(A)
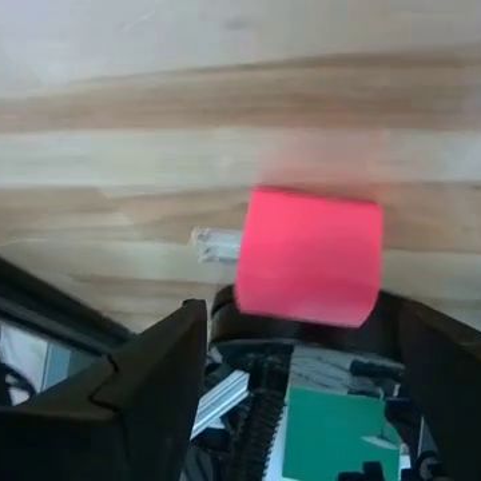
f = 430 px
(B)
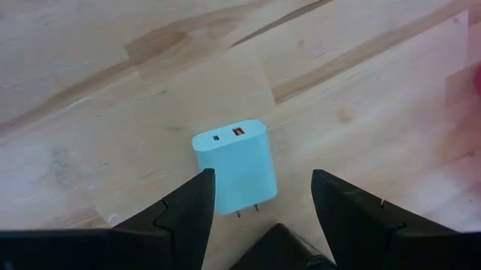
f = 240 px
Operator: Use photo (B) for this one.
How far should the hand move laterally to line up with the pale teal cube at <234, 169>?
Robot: left: 1.5 centimetres
